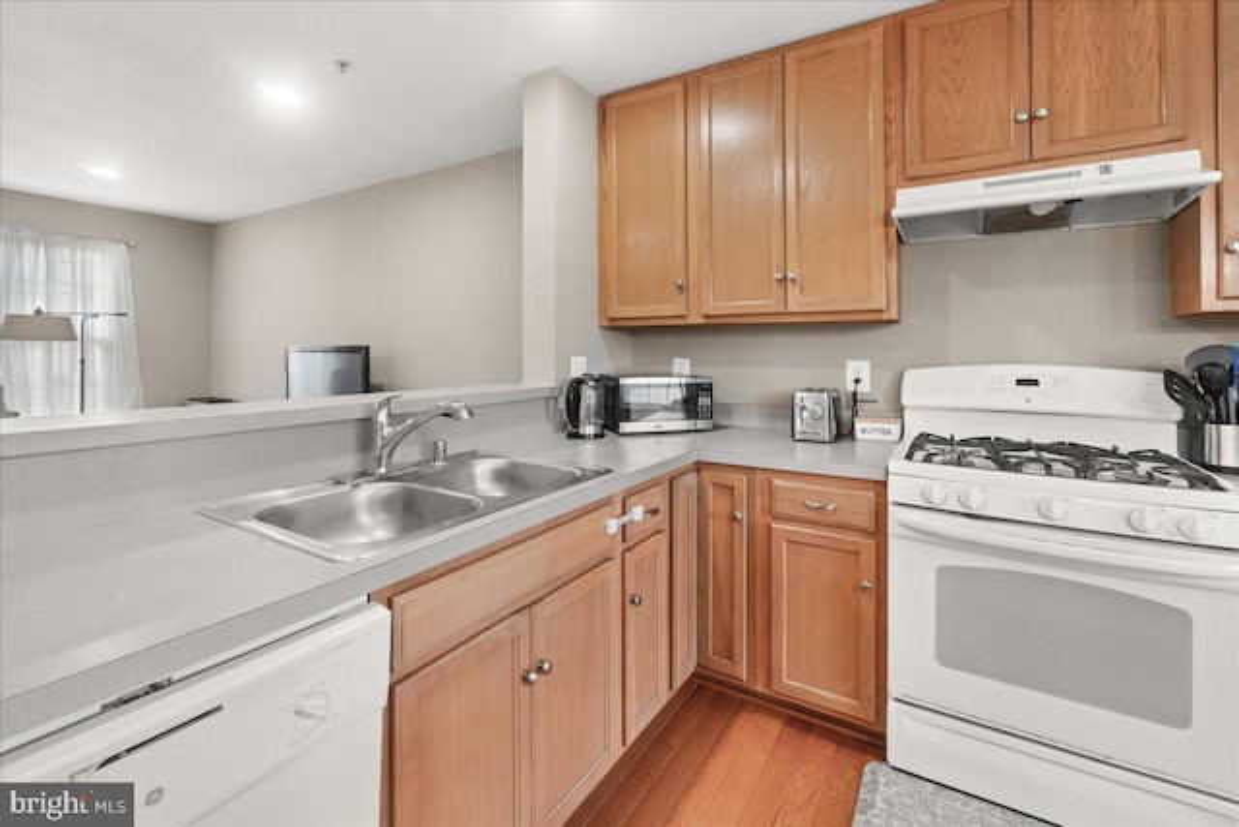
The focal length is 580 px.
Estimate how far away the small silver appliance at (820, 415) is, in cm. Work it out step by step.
Endpoints: (816, 388), (816, 442)
Physical size ≈ 19.8 cm
Size in pixels = 442 - 388 = 54 px
Distance = focal length * physical size / size in pixels = 580 * 19.8 / 54 = 212.7 cm
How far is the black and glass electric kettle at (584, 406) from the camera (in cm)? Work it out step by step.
Endpoints: (584, 373), (584, 439)
Physical size ≈ 24.7 cm
Size in pixels = 439 - 373 = 66 px
Distance = focal length * physical size / size in pixels = 580 * 24.7 / 66 = 217.1 cm
